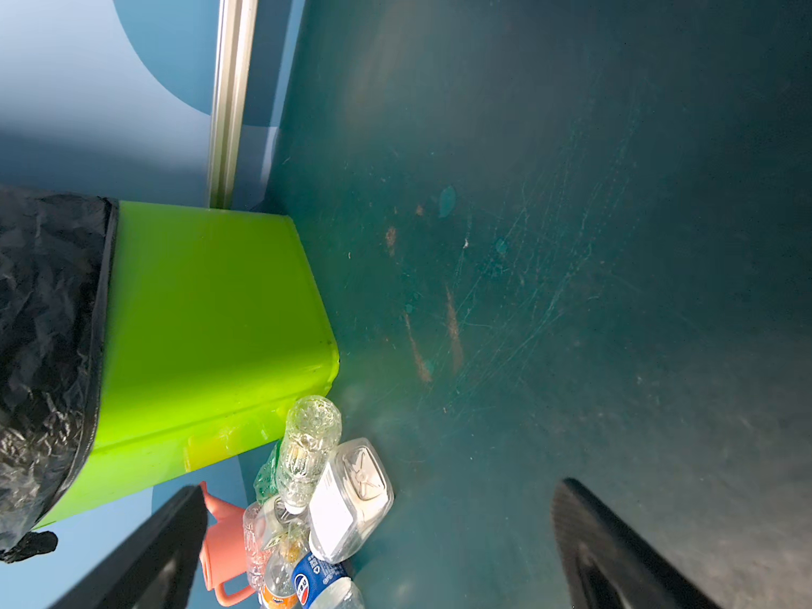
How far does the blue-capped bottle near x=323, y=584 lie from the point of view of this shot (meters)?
Approx. 0.388 m.
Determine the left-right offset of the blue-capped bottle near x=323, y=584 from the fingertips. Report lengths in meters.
Left by 0.044 m.
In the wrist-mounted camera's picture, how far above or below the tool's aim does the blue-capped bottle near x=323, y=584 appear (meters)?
Down by 0.349 m.
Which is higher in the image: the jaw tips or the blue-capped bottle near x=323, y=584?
The jaw tips.
